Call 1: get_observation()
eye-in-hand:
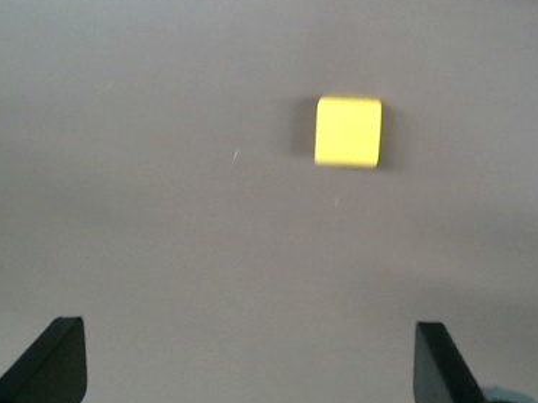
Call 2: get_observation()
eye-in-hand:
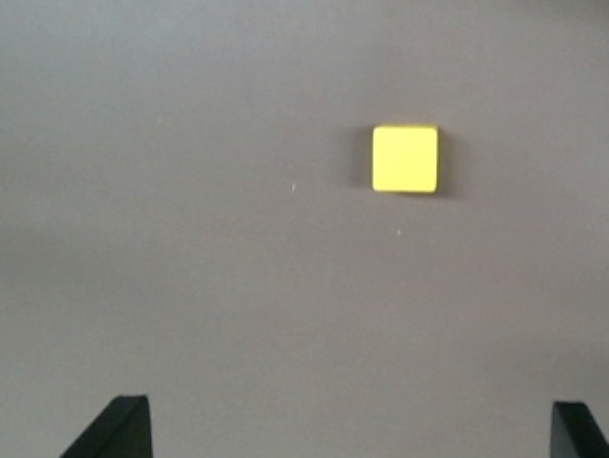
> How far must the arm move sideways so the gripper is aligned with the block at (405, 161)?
1.7 centimetres right
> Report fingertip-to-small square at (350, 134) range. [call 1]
about 28.7 centimetres
